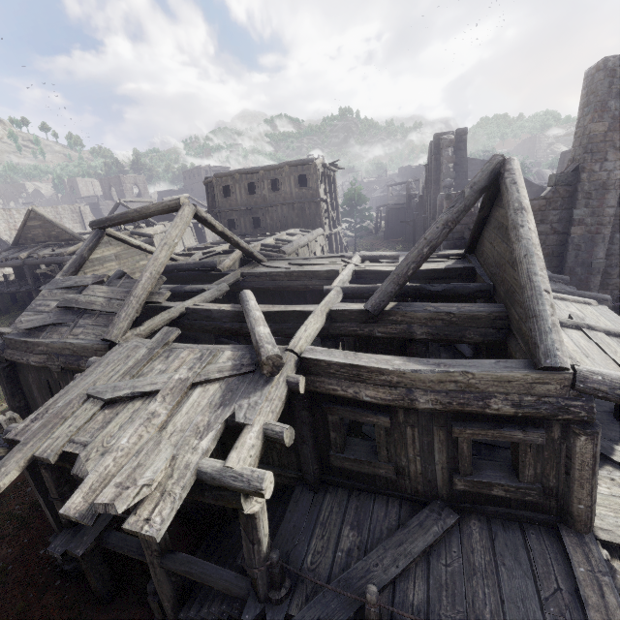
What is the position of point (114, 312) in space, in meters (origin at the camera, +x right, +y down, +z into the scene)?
(-5.35, 0.07, 8.50)

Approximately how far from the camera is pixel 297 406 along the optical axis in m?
6.32

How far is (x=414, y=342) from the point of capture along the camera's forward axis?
7.79 metres

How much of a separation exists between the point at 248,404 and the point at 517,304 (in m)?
5.50

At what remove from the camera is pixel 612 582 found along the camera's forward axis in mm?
4664

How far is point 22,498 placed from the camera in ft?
34.4

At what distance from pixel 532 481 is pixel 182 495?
222 inches

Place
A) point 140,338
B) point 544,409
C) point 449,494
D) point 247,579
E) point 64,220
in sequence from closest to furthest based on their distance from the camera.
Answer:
point 544,409 → point 247,579 → point 449,494 → point 140,338 → point 64,220

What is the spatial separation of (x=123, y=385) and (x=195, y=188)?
2817 inches

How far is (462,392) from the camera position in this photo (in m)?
5.18

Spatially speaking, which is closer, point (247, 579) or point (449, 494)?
point (247, 579)

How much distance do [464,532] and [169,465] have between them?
5.28 metres

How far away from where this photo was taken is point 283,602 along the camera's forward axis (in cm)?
498

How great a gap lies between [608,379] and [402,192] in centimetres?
7381

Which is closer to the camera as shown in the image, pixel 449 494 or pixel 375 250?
pixel 449 494

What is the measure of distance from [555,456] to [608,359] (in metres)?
1.91

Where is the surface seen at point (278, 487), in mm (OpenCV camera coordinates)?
(-747, 4218, 7355)

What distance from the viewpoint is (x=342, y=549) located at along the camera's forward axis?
5598 millimetres

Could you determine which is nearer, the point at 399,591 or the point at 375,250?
the point at 399,591

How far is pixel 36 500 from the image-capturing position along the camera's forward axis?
400 inches

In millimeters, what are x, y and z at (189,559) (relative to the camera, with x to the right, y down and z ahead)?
(-2231, 4614, 5734)

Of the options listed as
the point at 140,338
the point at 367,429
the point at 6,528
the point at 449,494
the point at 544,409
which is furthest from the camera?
the point at 6,528

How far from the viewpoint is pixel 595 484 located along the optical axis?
4.97 meters
